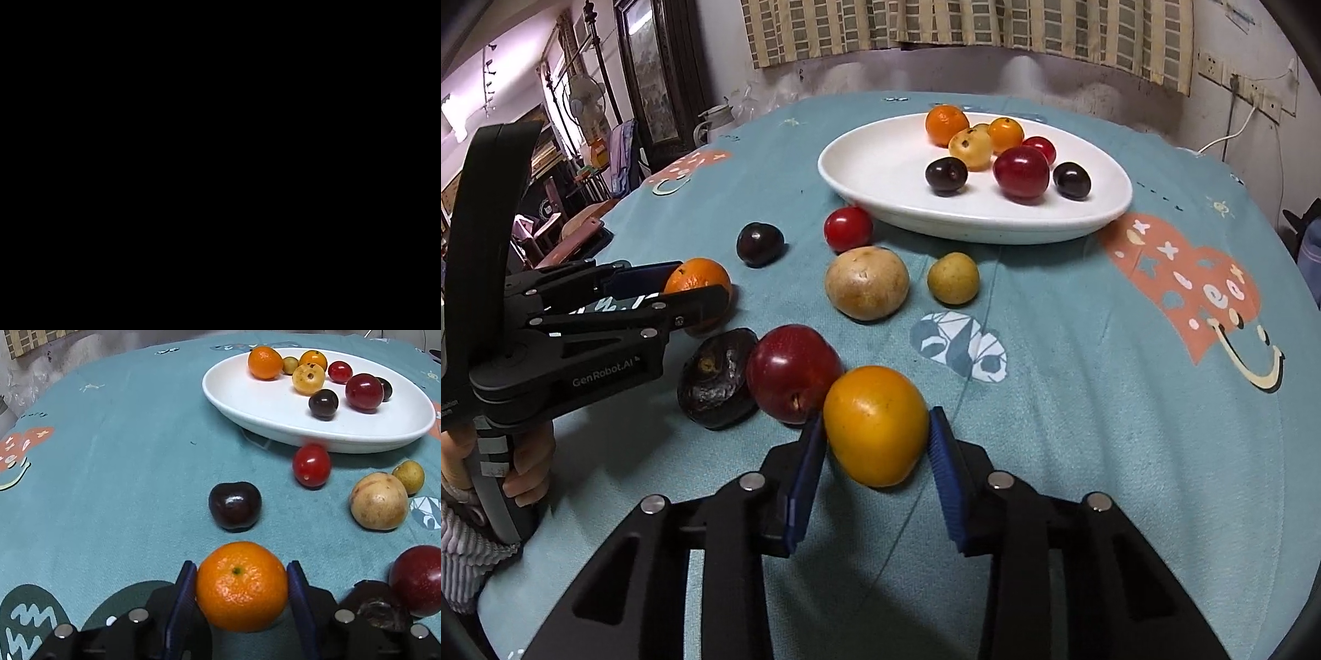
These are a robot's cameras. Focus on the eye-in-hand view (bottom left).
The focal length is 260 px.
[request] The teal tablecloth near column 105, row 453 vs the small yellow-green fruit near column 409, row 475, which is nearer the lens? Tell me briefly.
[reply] The small yellow-green fruit, by the look of it.
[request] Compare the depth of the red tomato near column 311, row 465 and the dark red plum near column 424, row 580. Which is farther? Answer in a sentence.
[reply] That's the red tomato.
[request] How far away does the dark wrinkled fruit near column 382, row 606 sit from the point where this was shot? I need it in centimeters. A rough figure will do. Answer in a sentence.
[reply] The depth is 10 centimetres.
